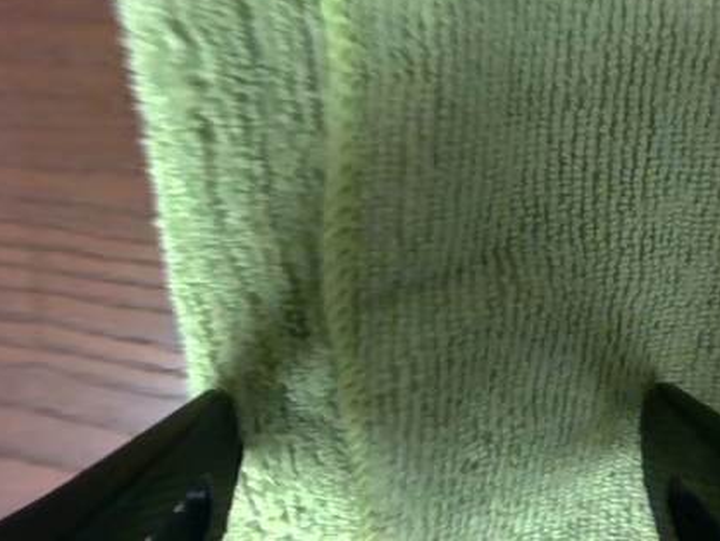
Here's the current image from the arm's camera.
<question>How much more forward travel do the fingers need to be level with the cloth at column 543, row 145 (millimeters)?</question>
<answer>25</answer>
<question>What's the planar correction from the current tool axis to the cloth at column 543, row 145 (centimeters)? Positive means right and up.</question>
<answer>(+2.0, +4.3)</answer>
